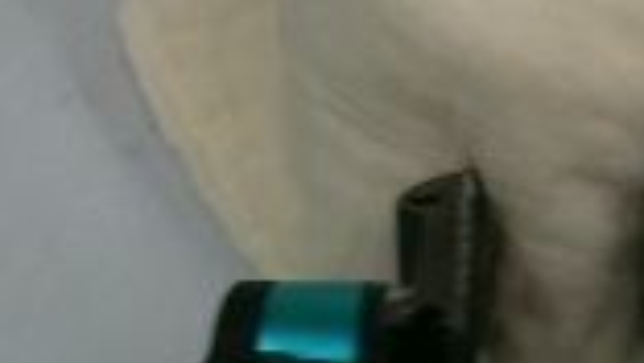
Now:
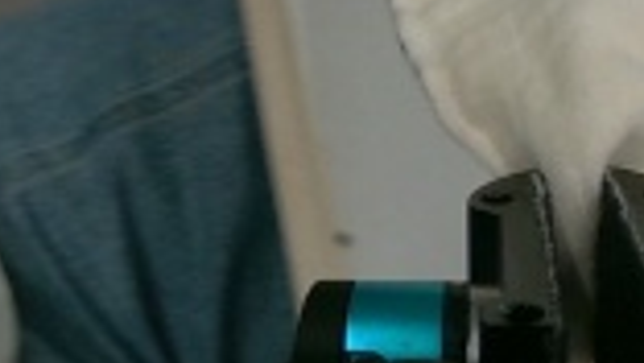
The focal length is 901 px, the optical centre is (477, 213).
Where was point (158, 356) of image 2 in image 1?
out of view
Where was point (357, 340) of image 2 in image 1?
on the gripper
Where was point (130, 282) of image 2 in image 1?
out of view
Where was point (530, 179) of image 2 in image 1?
on the gripper
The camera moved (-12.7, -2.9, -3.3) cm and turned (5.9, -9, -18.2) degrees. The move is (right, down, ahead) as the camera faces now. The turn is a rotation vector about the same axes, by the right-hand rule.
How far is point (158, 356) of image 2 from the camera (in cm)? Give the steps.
Match in image 1: out of view, so can't triangulate
Depth by eye ≈ 28.9 cm
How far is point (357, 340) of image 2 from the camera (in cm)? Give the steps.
Match in image 1: it moves with the camera, so can't triangulate
Depth by eye ≈ 8.2 cm
